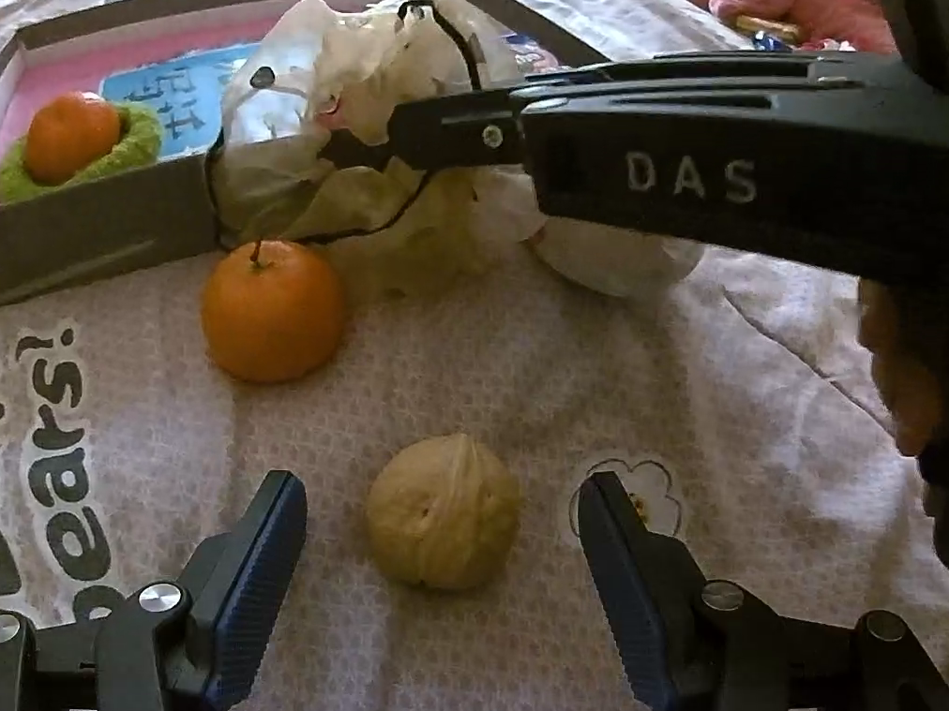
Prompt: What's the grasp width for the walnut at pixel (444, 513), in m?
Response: 0.033 m.

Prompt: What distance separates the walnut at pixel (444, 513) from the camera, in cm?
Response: 11.2 cm.

